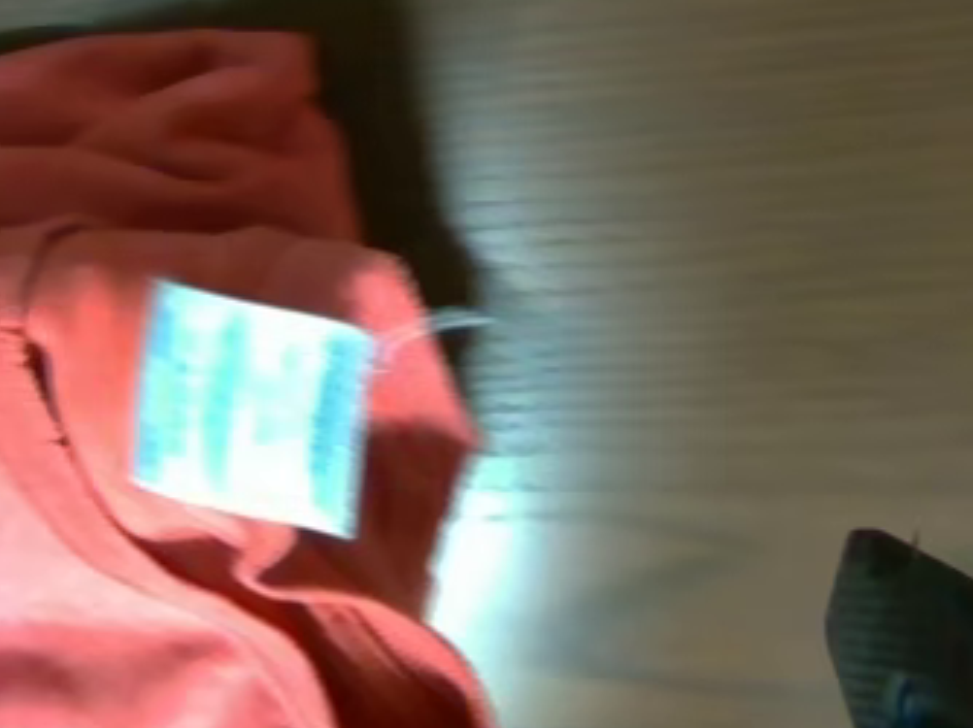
left/right shift for the white label ... Left 17 millimetres.
remaining TCP advance to the white label ... 50 millimetres.
